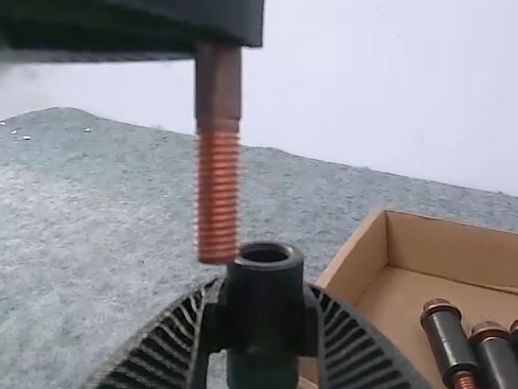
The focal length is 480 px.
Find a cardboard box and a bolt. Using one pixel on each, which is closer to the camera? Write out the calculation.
Cardboard box: pixel (403, 260), depth ~ 30.7 cm
Bolt: pixel (440, 318), depth ~ 23.9 cm
Depths: 23.9 < 30.7
Answer: bolt
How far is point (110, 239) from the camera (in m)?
0.35
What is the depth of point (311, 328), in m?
0.12
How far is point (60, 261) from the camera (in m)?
0.32
